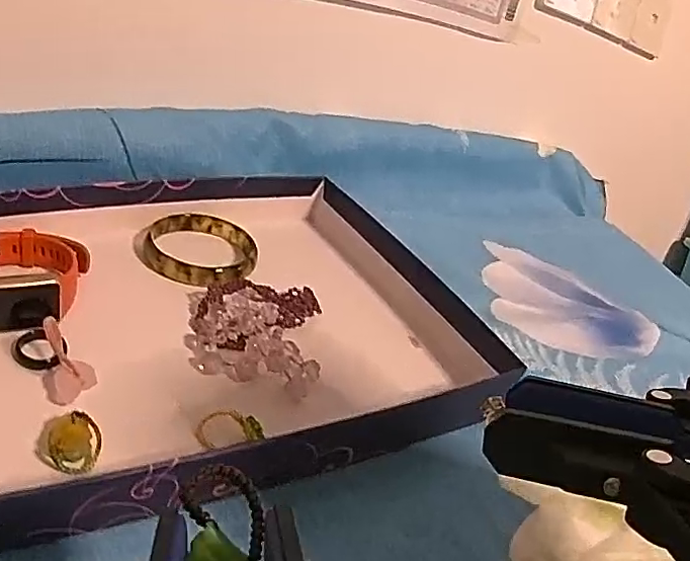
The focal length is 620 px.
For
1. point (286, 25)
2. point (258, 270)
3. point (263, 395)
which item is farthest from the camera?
point (286, 25)

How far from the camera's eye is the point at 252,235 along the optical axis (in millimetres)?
363

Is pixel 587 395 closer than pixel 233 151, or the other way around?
pixel 587 395

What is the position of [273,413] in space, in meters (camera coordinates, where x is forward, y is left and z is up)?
(0.248, 0.028, -0.054)

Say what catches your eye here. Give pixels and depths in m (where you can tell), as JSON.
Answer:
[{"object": "mottled bangle", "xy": [198, 247]}, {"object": "black ring", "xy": [34, 353]}, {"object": "small gold ring", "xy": [229, 427]}, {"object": "amber stone", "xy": [70, 439], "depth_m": 0.193}]

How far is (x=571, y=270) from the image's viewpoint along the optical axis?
476 millimetres

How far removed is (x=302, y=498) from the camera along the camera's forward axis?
217 millimetres

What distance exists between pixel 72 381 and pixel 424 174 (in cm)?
37.3

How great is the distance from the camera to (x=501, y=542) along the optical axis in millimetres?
228

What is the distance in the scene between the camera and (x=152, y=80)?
384mm

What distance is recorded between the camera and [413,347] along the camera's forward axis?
319 mm

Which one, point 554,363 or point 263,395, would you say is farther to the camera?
point 554,363

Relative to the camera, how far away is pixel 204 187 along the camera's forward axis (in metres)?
0.348

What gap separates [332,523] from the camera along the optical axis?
212 mm

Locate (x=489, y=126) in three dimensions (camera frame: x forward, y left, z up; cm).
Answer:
(58.2, -14.3, 15.0)

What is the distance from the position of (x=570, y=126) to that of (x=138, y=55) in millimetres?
476

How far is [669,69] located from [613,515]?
663mm

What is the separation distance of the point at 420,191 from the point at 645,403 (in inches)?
14.47
